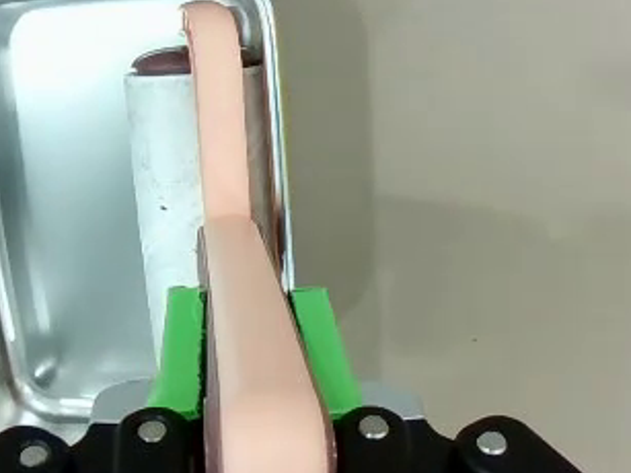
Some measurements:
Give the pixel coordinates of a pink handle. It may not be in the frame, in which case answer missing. (233, 206)
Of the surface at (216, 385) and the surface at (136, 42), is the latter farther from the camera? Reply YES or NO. YES
